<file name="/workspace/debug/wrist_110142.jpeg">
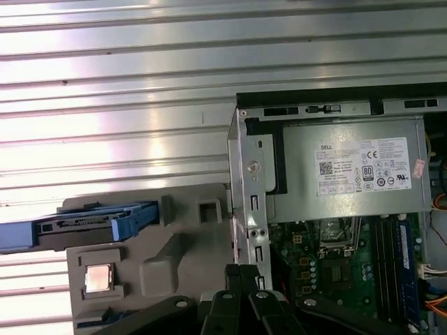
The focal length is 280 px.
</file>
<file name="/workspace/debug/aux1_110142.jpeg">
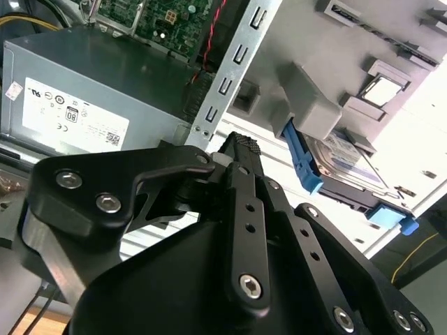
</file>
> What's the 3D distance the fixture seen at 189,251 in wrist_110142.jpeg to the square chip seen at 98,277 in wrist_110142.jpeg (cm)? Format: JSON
{"estimate_cm": 12.0}
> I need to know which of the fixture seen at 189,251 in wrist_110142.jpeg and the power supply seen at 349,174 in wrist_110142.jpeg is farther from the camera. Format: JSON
{"estimate": "fixture"}
